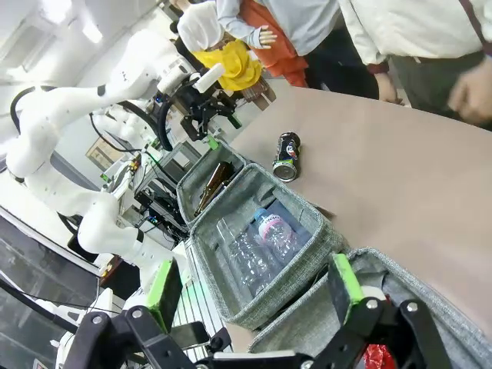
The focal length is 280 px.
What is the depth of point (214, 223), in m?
0.63
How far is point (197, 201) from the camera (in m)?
0.91
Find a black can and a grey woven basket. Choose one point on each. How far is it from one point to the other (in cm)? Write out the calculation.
Black can: pixel (286, 164), depth ≈ 62.9 cm
Grey woven basket: pixel (255, 187), depth ≈ 63.2 cm
Offset across the image ≈ 8.7 cm
Depth offset = 63.2 − 62.9 = 0.3 cm
Straight-line distance = √(offset across the image² + depth offset²) = √(8.7² + 0.3²) = 8.7 cm
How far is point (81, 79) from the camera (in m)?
4.14
